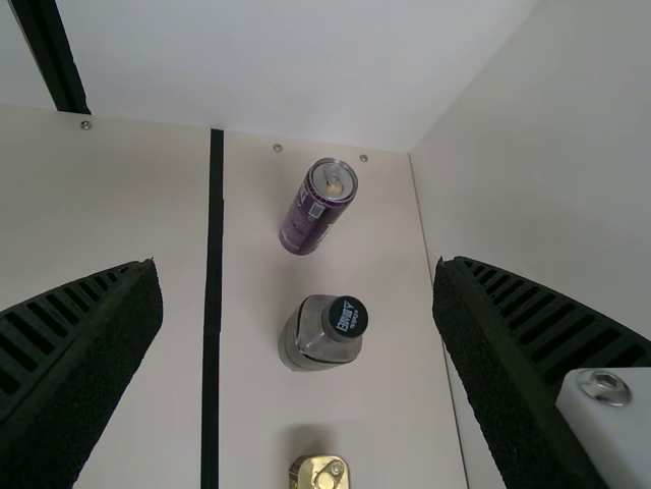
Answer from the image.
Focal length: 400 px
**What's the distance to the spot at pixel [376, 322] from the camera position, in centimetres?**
54.2 centimetres

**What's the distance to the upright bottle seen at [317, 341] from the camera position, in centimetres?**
37.2 centimetres

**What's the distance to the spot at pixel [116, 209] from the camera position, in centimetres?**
49.3 centimetres

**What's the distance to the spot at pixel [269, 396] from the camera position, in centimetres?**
46.4 centimetres

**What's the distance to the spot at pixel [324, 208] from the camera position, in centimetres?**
42.5 centimetres

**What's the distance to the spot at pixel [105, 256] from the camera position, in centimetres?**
46.8 centimetres

